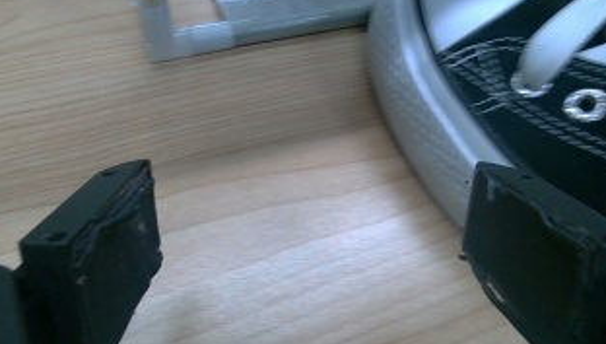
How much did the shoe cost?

Can't tell from the photo.

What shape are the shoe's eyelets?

The eyelets are round rings.

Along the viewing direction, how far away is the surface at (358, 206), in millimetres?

151 millimetres

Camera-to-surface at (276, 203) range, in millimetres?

148 millimetres

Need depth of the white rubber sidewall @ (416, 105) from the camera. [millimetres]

144 millimetres

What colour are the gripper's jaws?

The gripper's jaws are black.

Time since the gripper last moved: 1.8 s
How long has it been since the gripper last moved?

1.8 s

